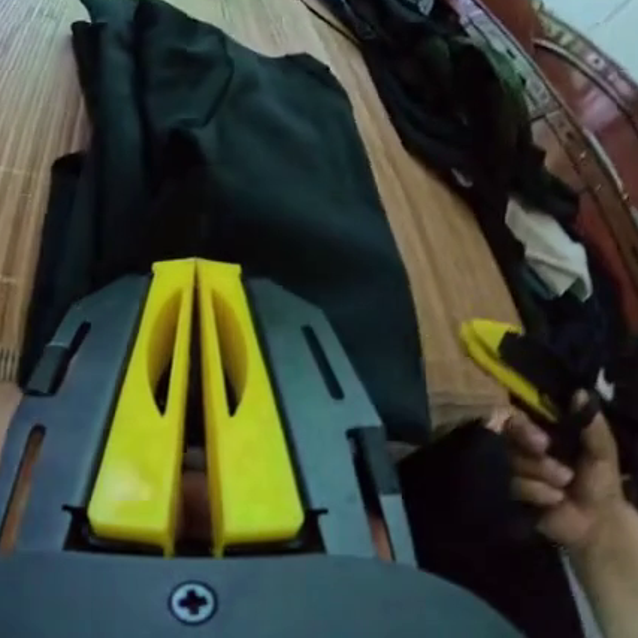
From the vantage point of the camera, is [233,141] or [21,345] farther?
[233,141]

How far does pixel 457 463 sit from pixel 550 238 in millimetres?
614

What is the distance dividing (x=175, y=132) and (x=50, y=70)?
11.2 centimetres

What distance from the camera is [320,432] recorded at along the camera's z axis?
3.19 inches

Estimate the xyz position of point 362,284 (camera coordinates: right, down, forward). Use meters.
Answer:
(0.030, -0.023, 0.295)

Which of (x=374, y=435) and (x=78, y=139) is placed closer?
(x=374, y=435)

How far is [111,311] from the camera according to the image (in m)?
0.092

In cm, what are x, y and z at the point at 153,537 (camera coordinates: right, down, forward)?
(-2.4, 3.6, 6.0)

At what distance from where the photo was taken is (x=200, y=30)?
0.260 m

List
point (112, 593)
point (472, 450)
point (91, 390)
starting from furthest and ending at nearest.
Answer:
1. point (472, 450)
2. point (91, 390)
3. point (112, 593)

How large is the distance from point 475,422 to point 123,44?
497 mm

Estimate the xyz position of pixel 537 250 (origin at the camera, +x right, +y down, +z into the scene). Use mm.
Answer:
(443, -124, 805)

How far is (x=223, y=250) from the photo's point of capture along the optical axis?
0.711 feet

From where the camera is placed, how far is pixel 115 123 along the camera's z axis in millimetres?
184

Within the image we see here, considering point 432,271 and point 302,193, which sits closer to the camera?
point 302,193

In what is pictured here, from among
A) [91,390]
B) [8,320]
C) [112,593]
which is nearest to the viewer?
[112,593]

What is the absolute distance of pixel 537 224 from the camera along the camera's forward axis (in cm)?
84.7

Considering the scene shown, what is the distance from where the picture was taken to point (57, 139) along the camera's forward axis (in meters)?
0.187

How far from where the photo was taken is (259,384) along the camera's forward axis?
87mm

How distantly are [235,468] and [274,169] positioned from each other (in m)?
0.230

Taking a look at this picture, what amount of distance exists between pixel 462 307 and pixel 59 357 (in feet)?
1.620

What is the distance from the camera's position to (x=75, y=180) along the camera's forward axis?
175 millimetres

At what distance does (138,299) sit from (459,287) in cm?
49.0
